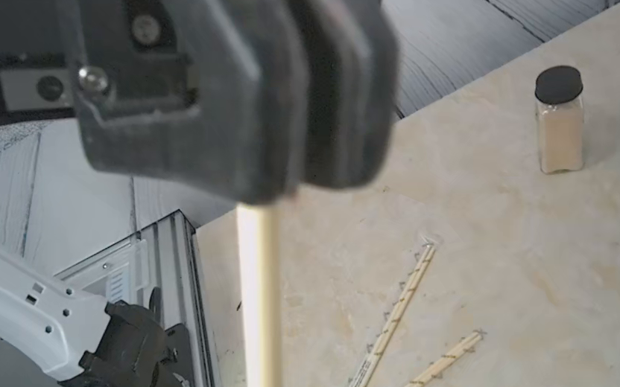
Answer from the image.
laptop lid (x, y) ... not in frame
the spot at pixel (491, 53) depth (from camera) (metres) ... 0.748
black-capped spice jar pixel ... (559, 121)
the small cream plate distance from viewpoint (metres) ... can't see any small cream plate
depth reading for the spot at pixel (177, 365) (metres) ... 0.555
